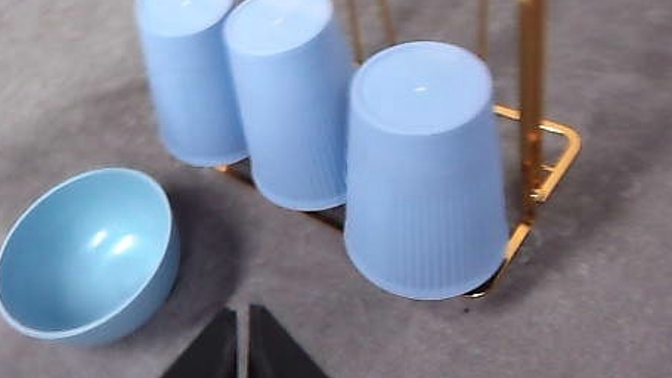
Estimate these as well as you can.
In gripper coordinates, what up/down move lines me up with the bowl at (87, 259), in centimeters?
You'd move 15.0 centimetres down.

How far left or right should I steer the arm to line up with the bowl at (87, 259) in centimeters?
It's 10.4 centimetres to the left.

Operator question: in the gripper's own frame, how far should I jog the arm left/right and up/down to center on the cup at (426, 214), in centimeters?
Move 7.9 centimetres to the right and 4.9 centimetres down.

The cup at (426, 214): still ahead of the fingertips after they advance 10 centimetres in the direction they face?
Yes.

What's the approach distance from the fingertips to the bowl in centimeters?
I'd say 29.8 centimetres.

